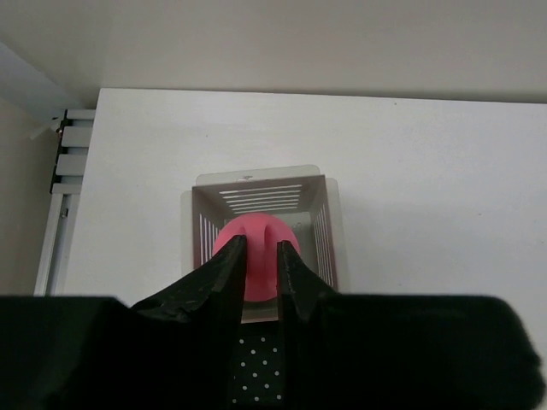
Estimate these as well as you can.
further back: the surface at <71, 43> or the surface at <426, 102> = surface at <426, 102>
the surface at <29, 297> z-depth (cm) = 3.5
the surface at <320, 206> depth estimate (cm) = 20.9
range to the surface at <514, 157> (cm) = 29.2
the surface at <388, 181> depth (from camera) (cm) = 29.1
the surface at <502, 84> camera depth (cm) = 28.3
